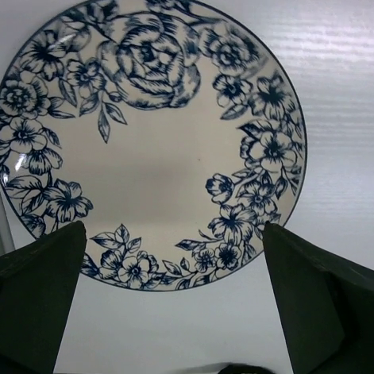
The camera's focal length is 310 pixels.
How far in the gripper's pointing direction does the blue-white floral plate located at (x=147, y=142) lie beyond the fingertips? 91 millimetres
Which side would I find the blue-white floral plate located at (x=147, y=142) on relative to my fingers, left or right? left
